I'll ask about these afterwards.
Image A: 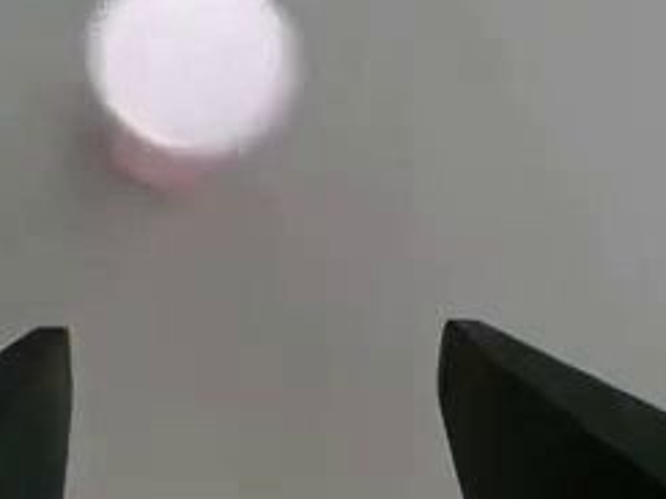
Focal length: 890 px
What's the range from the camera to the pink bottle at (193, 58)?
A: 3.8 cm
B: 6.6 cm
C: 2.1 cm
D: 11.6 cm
D
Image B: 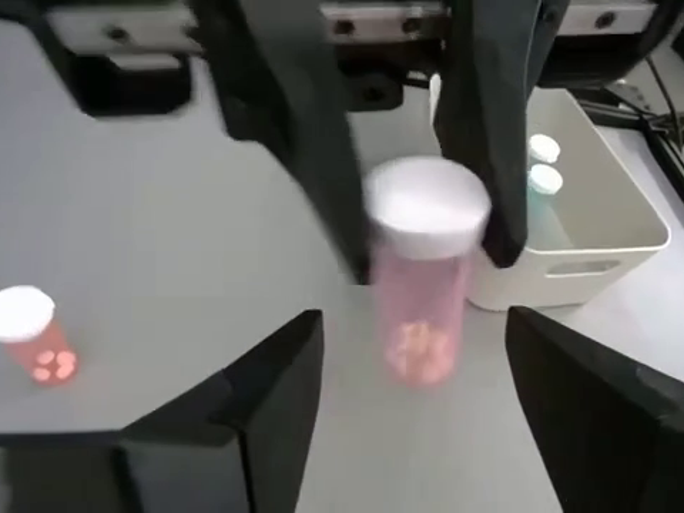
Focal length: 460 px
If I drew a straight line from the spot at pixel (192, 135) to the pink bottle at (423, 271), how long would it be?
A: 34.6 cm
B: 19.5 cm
A
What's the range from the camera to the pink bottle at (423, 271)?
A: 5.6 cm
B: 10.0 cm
B
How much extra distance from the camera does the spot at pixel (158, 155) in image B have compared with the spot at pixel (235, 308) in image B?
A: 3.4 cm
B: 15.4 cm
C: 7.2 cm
C
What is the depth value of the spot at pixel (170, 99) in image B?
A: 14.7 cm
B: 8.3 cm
A
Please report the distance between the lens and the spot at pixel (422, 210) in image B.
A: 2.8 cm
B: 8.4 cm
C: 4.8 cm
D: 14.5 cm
B
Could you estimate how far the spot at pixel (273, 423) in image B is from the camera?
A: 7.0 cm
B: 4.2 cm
A
